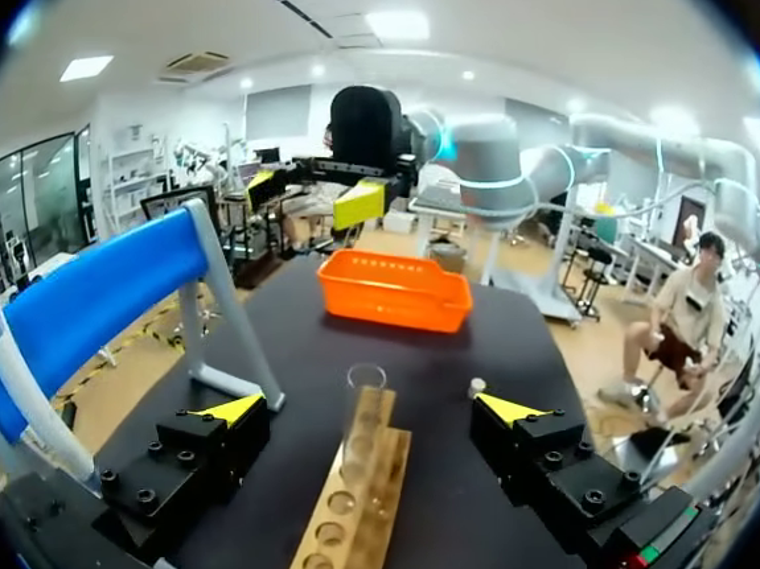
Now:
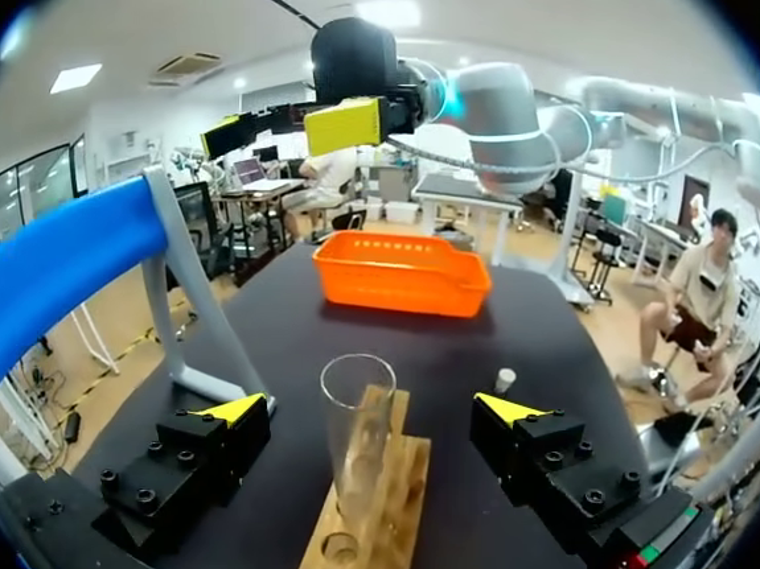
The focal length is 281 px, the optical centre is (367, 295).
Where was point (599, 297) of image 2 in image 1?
[587, 314]
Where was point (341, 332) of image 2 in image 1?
[340, 340]
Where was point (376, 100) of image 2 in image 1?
[383, 186]
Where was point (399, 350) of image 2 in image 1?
[389, 359]
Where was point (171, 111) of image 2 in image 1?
[177, 107]
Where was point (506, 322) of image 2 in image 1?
[485, 338]
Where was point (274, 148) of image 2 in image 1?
[276, 150]
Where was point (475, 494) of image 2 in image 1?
[446, 479]
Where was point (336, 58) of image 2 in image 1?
[349, 125]
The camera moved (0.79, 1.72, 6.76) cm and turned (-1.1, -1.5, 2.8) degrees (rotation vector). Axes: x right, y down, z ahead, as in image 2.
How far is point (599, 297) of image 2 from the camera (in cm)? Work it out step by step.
In image 1: (587, 314)
Lens distortion: too large to triangulate
Estimated depth ≈ 196.6 cm
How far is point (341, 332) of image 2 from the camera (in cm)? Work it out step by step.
In image 1: (340, 340)
Lens distortion: small
Without the rotation = (340, 340) rotated by (1.1, 1.5, -2.8) degrees = (350, 335)
Disparity in x = 350 − 341 = 9 px, too small to triangulate
Estimated depth ≈ 42.3 cm
